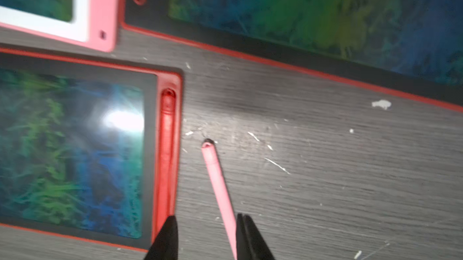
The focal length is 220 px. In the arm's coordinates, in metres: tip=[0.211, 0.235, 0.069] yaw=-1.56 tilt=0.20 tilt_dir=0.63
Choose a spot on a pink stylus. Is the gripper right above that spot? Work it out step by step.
Pink stylus: pixel (209, 151)
Spot straight below the gripper: (228, 150)
Gap right in the image ~ -0.012 m
Gap up in the image ~ 0.000 m
Image right, in the arm's axes = (cos(yaw), sin(yaw)) = (cos(-1.56), sin(-1.56)) = (0.011, -1.000)
Image up, in the arm's axes = (-sin(yaw), cos(yaw)) = (1.000, 0.011)
Move = gap right * image right + gap up * image up = -0.012 * (0.011, -1.000) + 0.000 * (1.000, 0.011) = (0.000, 0.012) m
New position = tip + move = (0.211, 0.235) + (0.000, 0.012) = (0.211, 0.247) m
Distance to move = sqrt(0.000**2 + 0.012**2) = 0.012 m
Lined up (within 0.02 m)? 0.012 < 0.02, so yes
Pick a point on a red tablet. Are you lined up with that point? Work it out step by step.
Red tablet: pixel (44, 140)
Spot straight below the gripper: (228, 150)
Gap right in the image ~ -0.131 m
Gap up in the image ~ 0.001 m
Image right, in the arm's axes = (cos(yaw), sin(yaw)) = (cos(-1.56), sin(-1.56)) = (0.011, -1.000)
Image up, in the arm's axes = (-sin(yaw), cos(yaw)) = (1.000, 0.011)
Move = gap right * image right + gap up * image up = -0.131 * (0.011, -1.000) + 0.001 * (1.000, 0.011) = (0.000, 0.131) m
New position = tip + move = (0.211, 0.235) + (0.000, 0.131) = (0.211, 0.366) m
Distance to move = sqrt(0.000**2 + 0.131**2) = 0.131 m
Lined up (within 0.02 m)? 0.131 >= 0.02, so no
